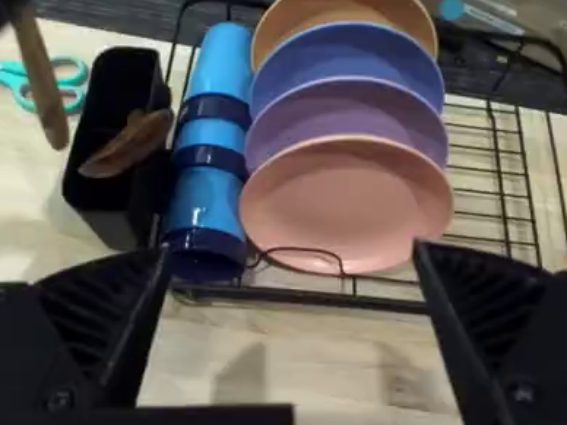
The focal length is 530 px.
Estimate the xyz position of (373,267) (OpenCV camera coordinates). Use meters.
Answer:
(0.084, 0.052, 0.500)

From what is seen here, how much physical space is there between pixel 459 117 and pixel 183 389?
1.421ft

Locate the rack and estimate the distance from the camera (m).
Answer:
[513,170], 0.613 m

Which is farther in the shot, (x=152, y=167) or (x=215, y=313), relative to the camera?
(x=215, y=313)

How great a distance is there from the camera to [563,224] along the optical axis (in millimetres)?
590

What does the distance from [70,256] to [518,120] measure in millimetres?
525

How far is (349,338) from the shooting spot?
0.508 meters

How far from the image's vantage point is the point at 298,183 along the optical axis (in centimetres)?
44.4

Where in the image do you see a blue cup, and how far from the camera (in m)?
(214, 157), 0.468 m

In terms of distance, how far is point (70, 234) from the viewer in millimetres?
519

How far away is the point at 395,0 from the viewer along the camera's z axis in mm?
474

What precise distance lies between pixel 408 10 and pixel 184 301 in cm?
33.7

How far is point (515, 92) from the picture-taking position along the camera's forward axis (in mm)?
1871

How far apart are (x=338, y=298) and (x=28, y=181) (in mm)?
329

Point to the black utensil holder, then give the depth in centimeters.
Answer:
(116, 94), 47.5 centimeters

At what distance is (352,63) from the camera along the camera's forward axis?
472 millimetres

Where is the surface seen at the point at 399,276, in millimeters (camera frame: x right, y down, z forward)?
(118, 65, 542)

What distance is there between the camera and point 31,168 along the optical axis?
21.40 inches

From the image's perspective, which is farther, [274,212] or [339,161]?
[274,212]

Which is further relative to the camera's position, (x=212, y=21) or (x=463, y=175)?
(x=212, y=21)
